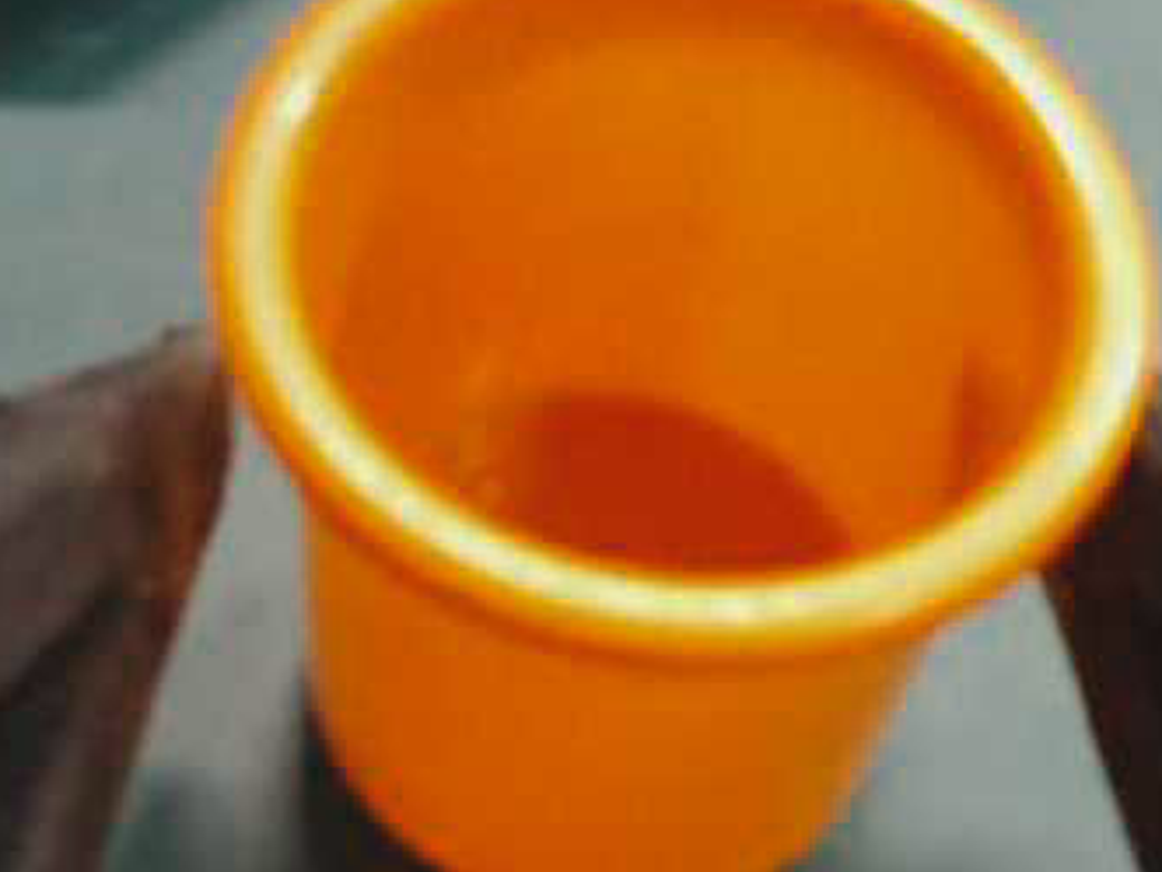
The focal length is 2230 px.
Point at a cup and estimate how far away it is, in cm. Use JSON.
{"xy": [677, 386], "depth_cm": 18.0}
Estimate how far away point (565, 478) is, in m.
0.183
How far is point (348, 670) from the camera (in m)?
0.155
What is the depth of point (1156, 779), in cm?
13.5
